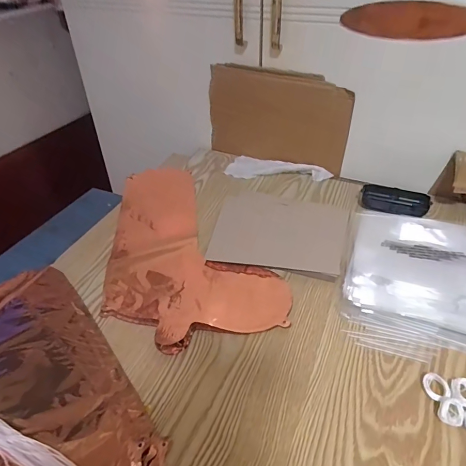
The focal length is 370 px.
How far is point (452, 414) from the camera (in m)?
0.362
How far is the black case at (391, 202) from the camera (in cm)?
63.7
